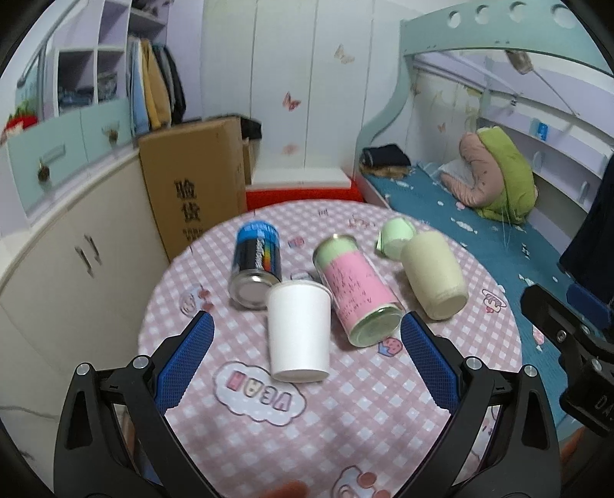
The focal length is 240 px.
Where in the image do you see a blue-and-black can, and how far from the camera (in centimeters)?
(255, 268), 25.3 centimeters

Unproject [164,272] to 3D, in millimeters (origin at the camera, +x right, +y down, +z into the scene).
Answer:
(-786, 143, 1116)

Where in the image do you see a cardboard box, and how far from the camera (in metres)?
(192,184), 0.928 metres

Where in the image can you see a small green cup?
[395,237]

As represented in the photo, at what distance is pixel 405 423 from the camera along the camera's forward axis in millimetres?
167

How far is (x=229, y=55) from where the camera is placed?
1.100m

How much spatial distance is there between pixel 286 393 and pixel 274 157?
1.617 m

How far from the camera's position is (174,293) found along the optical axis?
0.294 meters

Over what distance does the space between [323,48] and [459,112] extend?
1222 mm

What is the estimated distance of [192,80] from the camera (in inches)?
43.84

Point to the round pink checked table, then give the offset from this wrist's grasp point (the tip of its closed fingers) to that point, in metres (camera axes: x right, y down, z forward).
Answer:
(345,421), offset (0.036, 0.131, 0.045)

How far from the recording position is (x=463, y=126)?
1.510m

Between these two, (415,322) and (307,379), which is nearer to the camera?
(415,322)

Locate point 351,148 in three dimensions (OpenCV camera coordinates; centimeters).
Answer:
(32.5, -73.1, 162.0)

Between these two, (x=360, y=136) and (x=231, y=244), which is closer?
(x=231, y=244)

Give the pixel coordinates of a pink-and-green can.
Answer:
[357, 287]

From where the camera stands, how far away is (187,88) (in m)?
1.134

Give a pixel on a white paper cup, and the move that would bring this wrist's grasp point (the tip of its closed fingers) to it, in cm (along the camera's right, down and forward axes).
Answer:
[299, 329], offset (-0.7, 3.9, 7.0)

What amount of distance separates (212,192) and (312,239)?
0.746 metres

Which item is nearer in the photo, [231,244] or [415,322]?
[415,322]

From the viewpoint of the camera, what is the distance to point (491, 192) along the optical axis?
41.85 inches

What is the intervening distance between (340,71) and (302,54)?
28.7 centimetres

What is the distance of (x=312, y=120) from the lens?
1470mm
